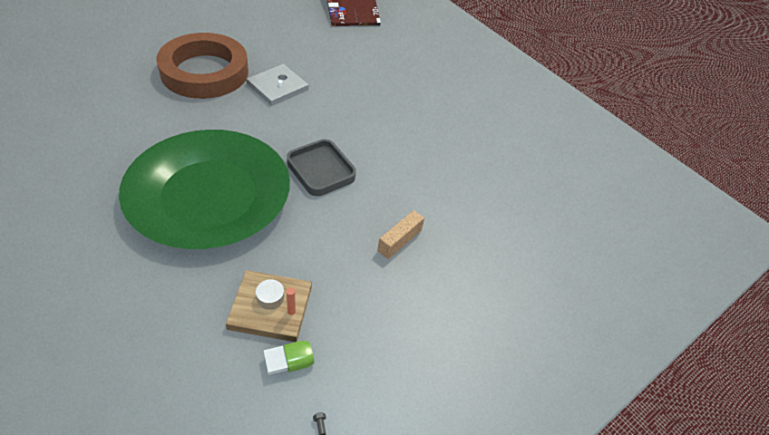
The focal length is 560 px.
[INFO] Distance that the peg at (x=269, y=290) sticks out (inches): 0.5
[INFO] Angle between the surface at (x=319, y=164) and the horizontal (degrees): 0
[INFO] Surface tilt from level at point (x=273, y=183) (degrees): 21
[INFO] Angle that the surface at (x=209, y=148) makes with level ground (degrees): 22
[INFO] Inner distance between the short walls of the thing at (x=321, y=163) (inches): 2.5
